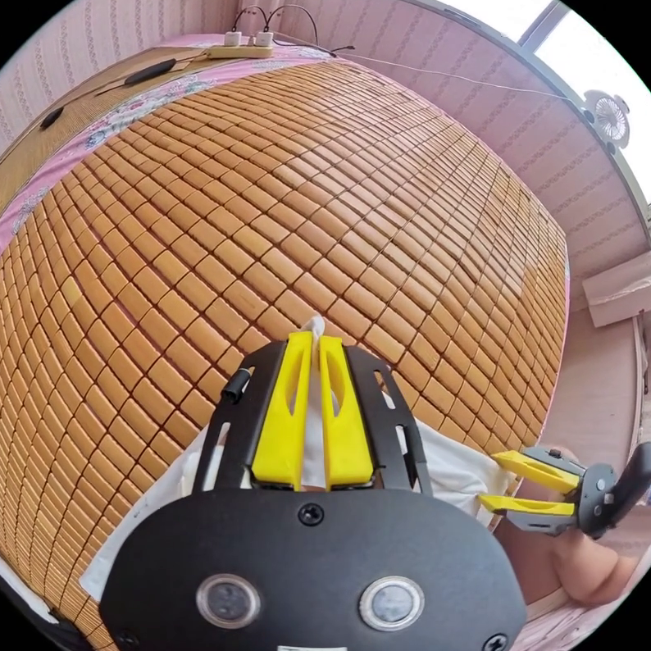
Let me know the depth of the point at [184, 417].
0.18 m.
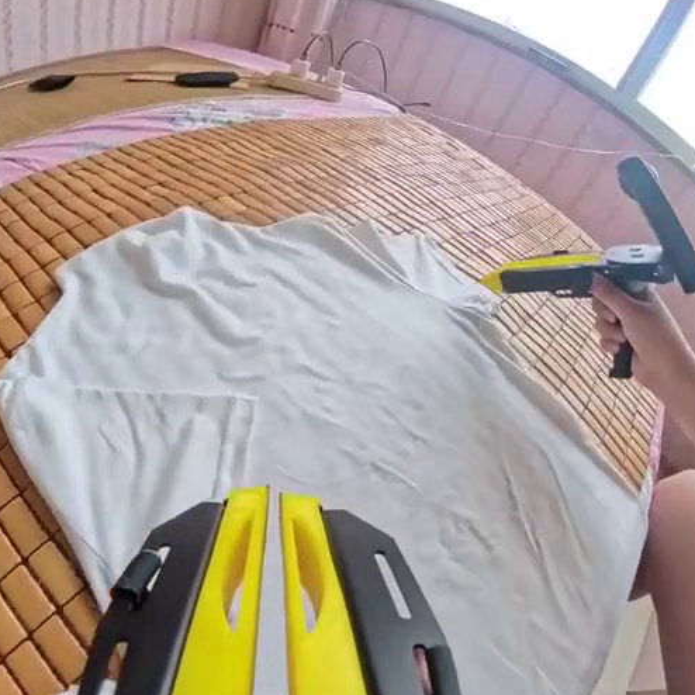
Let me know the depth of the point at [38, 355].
0.27 m.
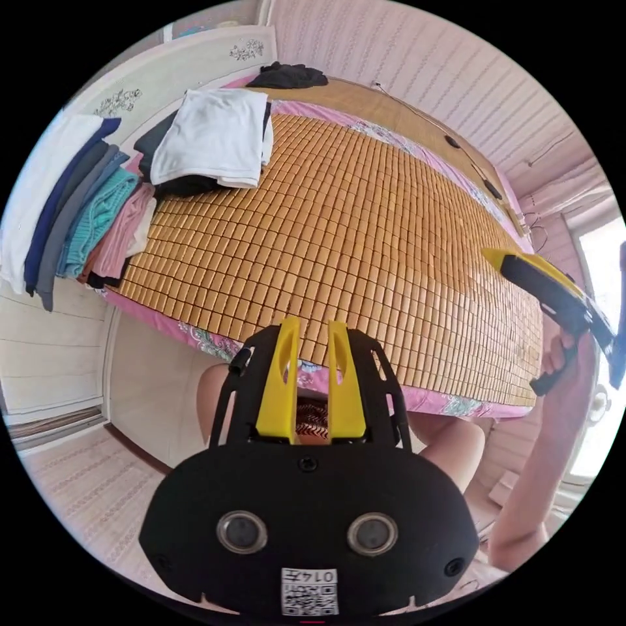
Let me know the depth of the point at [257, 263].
0.37 m.
